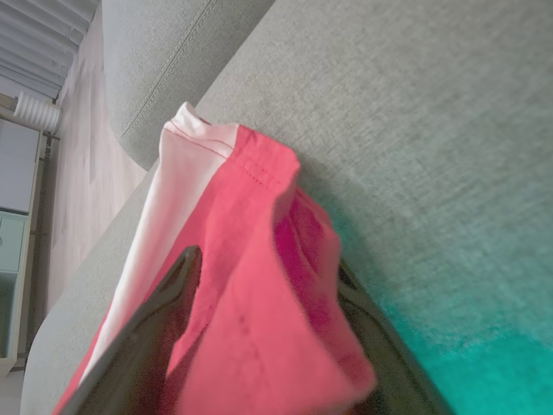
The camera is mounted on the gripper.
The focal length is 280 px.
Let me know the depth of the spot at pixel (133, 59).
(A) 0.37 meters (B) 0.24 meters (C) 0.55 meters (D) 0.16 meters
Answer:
A
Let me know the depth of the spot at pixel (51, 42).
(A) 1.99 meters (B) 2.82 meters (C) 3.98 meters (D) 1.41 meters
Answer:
B
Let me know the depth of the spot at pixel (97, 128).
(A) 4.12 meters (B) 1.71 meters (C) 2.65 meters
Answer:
B
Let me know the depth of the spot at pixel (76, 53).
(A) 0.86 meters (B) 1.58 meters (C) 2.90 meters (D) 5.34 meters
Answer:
C
